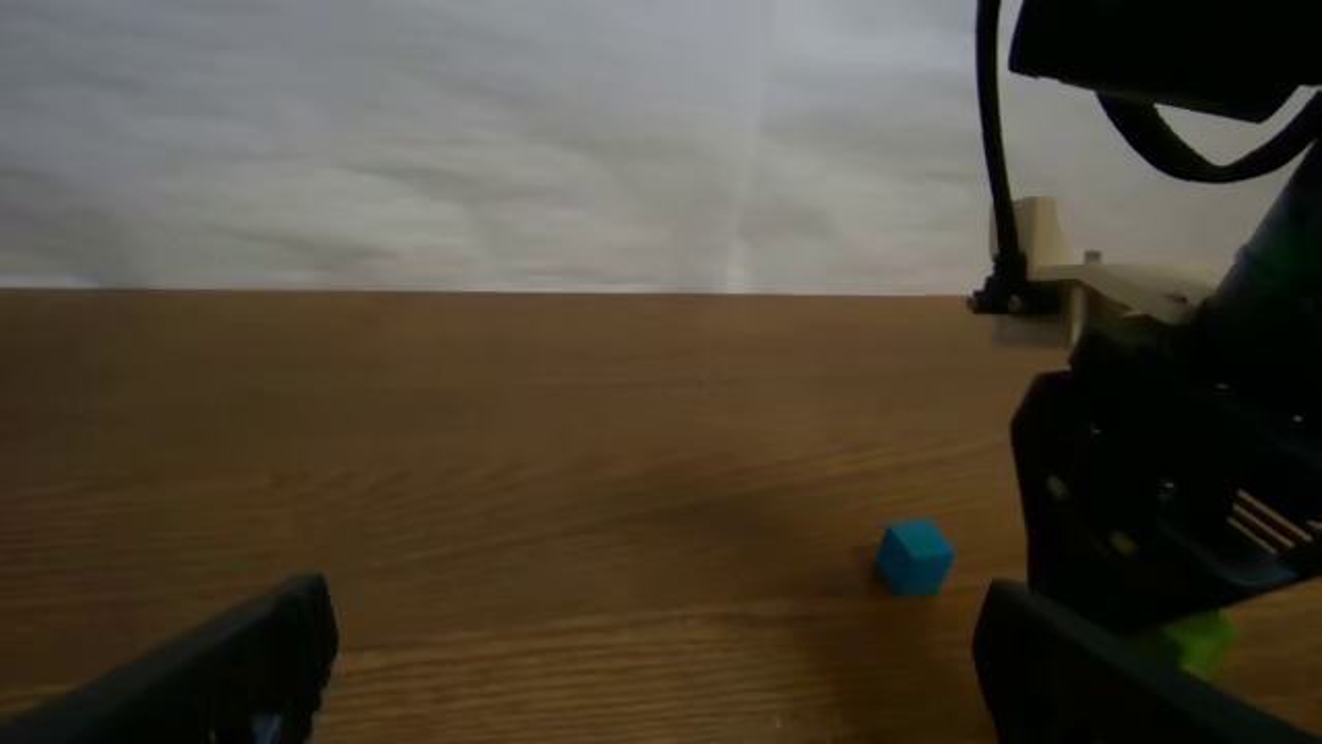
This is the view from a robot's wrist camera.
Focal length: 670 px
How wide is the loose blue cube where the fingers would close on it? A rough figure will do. 4 centimeters
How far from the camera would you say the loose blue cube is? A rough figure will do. 34 centimeters
